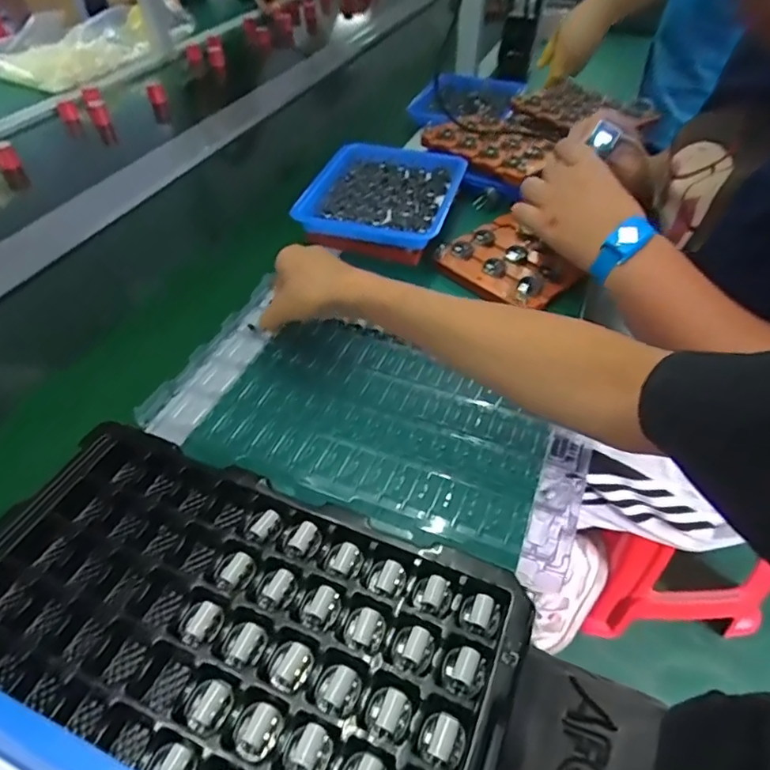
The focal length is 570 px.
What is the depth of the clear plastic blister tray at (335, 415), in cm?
50.1
